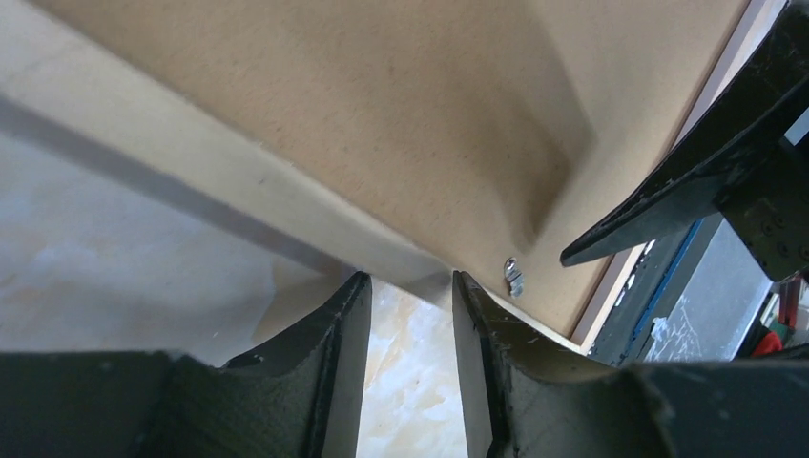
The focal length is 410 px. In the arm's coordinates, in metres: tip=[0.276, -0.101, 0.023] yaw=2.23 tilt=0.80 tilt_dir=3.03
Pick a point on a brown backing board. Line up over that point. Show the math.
Brown backing board: at (481, 114)
Spot straight below the gripper: (400, 275)
Gap right in the picture ≈ 0.036 m
Gap up in the picture ≈ 0.057 m
Picture right, in the arm's axes = (cos(yaw), sin(yaw)) = (cos(2.23), sin(2.23)) = (-0.612, 0.790)
Picture up, in the arm's axes = (-sin(yaw), cos(yaw)) = (-0.790, -0.612)
Move = gap right × picture right + gap up × picture up = 0.036 × (-0.612, 0.790) + 0.057 × (-0.790, -0.612) = (-0.067, -0.006) m
Target = tip + move = (0.276, -0.101) + (-0.067, -0.006) = (0.209, -0.107) m
Distance to move = √((-0.067)² + (-0.006)²) = 0.067 m
Already lined up (within 0.02 m)? 0.067 ≥ 0.02, so no
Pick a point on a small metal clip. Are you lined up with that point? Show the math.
Small metal clip: at (512, 274)
Spot straight below the gripper: (400, 275)
Gap right in the picture ≈ 0.063 m
Gap up in the picture ≈ -0.016 m
Picture right, in the arm's axes = (cos(yaw), sin(yaw)) = (cos(2.23), sin(2.23)) = (-0.612, 0.790)
Picture up, in the arm's axes = (-sin(yaw), cos(yaw)) = (-0.790, -0.612)
Move = gap right × picture right + gap up × picture up = 0.063 × (-0.612, 0.790) + (-0.016) × (-0.790, -0.612) = (-0.026, 0.060) m
Target = tip + move = (0.276, -0.101) + (-0.026, 0.060) = (0.250, -0.041) m
Distance to move = √((-0.026)² + 0.060²) = 0.065 m
Lined up (within 0.02 m)? 0.065 ≥ 0.02, so no
